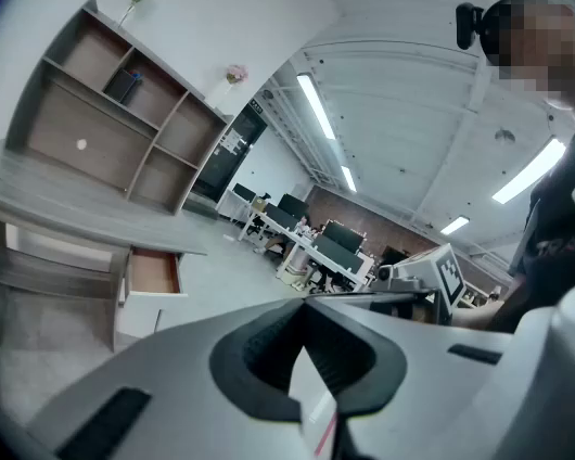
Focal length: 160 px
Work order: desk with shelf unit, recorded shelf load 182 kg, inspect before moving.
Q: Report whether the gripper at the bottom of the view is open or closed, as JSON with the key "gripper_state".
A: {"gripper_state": "open"}
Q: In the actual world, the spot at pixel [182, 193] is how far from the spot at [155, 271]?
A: around 30.2 centimetres
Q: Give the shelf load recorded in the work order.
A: 182 kg
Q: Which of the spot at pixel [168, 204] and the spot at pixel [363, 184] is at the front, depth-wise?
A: the spot at pixel [168, 204]
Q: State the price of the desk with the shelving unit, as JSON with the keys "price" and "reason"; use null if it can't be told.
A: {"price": null, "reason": "The photo doesn't show what the desk cost."}
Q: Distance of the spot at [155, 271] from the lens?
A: around 36.9 centimetres
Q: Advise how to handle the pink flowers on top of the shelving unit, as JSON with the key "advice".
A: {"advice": "Hold them gently by the container or stem, avoid squeezing the petals, and keep them upright."}
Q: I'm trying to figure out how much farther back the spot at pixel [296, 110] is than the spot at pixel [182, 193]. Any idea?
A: around 128.7 centimetres
